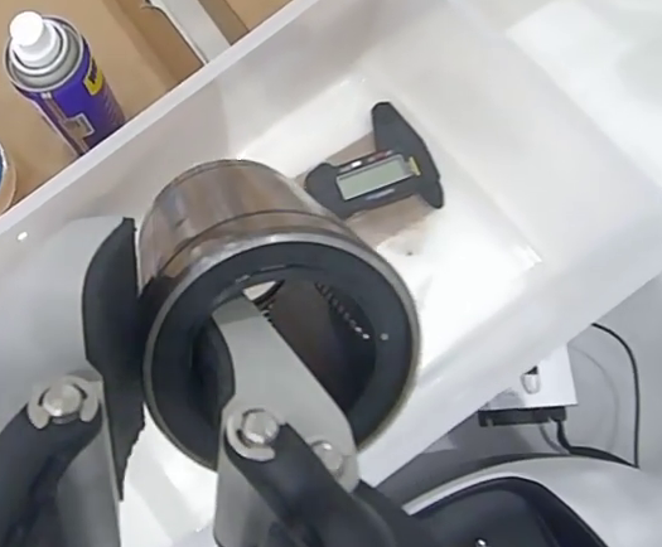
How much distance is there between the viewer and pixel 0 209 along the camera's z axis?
0.348m

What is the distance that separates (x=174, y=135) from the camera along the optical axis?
0.309 m

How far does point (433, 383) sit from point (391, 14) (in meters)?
0.207

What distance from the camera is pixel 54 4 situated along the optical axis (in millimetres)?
390

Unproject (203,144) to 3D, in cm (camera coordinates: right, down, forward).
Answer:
(-7.2, -7.5, 34.4)

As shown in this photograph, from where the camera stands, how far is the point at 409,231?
0.378 meters

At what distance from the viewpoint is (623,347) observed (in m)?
1.153

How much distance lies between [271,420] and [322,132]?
31.4 centimetres

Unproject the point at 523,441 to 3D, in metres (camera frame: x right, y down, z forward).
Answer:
(0.313, 0.278, 1.085)

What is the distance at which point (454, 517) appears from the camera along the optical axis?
0.813 m

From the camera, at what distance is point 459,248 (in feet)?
1.245

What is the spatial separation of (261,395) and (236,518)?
0.020 m

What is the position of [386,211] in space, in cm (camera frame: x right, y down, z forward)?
(3.2, -3.7, 37.9)

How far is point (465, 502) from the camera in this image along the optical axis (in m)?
0.818

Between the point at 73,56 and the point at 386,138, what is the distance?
18.9cm

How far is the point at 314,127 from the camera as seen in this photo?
0.388 metres

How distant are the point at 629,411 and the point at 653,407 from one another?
0.041 m

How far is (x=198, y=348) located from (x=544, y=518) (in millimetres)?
804
